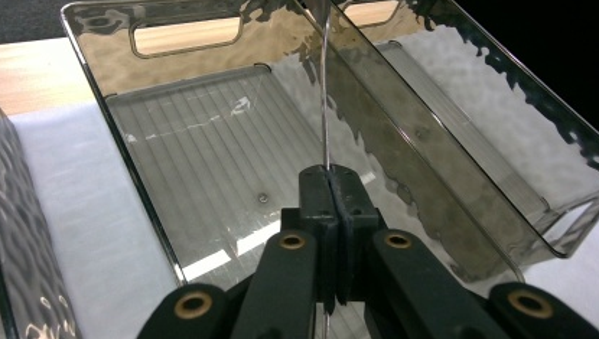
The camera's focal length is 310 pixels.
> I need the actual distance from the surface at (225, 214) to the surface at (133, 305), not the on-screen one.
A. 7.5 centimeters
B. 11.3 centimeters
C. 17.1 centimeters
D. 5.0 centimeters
A
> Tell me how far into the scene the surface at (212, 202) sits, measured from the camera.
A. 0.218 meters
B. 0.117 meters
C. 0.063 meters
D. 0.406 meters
A
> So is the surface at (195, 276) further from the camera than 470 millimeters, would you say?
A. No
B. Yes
A
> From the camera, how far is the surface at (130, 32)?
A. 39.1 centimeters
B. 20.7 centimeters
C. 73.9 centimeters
B
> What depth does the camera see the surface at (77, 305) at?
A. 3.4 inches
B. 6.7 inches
B
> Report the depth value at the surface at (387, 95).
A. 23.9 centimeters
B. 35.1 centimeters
A
